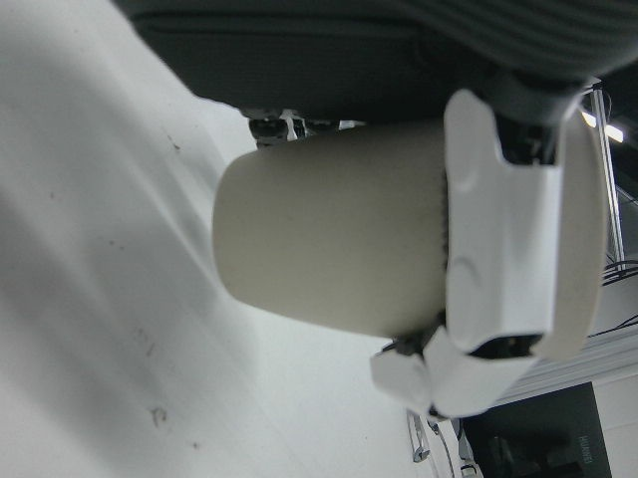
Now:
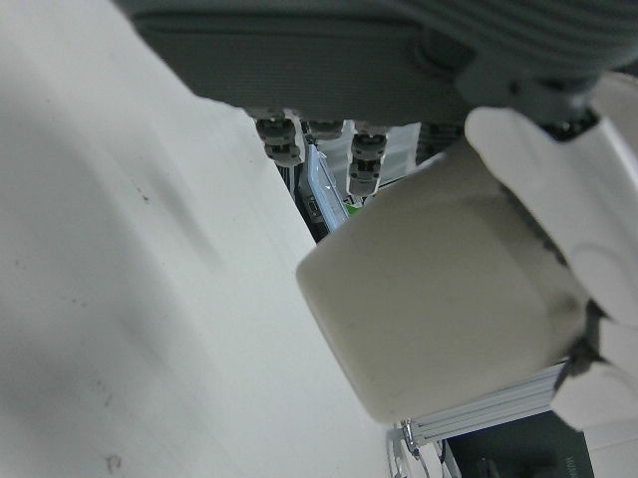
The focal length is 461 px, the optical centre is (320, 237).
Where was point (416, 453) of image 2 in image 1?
[435, 428]
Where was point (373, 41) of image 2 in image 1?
on the gripper
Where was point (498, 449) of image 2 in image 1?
[512, 428]
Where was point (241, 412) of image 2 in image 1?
[277, 375]
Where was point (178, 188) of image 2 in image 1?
[207, 141]
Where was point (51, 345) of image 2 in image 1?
[90, 286]
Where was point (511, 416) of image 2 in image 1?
[533, 392]
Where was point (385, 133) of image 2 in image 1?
hidden
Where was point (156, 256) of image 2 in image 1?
[189, 207]
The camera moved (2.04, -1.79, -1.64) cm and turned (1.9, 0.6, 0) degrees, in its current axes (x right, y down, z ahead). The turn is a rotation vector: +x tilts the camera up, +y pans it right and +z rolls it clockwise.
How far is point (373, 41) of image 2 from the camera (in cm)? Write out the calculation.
In image 1: it moves with the camera, so can't triangulate
Estimated depth ≈ 7.3 cm
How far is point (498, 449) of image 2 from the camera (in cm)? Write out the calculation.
In image 1: (512, 428)
Lens distortion: small
Without the rotation = (512, 428) rotated by (-1.9, -0.6, 0) degrees = (509, 445)
Shift in x = 509 − 498 = 11 px
Pixels from centre = 509 − 320 = 189 px
Depth = (focal length × move right − pixels from centre × move ahead) / shift = (461 × 2.04 − 189 × (-1.64)) / 11 = (940.44 − (-309.96)) / 11 = 1250.4 / 11 = 113.7 cm
